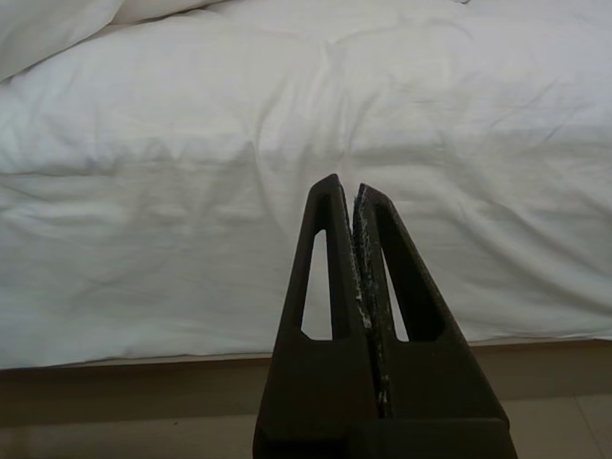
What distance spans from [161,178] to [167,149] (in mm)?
24

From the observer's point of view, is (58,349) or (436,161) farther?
(58,349)

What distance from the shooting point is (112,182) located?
0.366 m

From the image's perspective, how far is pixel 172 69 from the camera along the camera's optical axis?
1.235 ft

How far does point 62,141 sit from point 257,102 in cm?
15.0

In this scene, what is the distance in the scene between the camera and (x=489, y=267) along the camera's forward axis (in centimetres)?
40.3

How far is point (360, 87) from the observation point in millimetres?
357

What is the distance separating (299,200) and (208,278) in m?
0.117

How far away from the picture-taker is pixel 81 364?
0.477 metres

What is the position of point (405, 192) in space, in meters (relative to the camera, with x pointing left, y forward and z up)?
(-0.078, 0.364, 0.029)

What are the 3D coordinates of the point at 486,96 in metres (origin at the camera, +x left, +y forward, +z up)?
(-0.137, 0.349, 0.101)

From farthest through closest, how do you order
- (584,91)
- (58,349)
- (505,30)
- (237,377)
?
(237,377) > (58,349) > (505,30) > (584,91)

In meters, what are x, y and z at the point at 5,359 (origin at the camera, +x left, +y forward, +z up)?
(0.289, 0.457, -0.125)

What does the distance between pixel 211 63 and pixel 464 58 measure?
0.204 metres

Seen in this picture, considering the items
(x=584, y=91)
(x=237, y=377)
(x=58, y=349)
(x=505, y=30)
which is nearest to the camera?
(x=584, y=91)

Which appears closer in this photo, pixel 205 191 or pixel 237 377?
pixel 205 191

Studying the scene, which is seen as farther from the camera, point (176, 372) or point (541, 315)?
point (176, 372)

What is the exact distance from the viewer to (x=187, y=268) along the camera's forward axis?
0.412 m

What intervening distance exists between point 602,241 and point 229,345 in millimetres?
348

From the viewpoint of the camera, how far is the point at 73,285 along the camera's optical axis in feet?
1.387

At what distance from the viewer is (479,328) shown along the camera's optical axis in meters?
0.457

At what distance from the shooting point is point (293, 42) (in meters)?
0.411

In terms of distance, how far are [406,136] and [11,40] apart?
0.302 meters
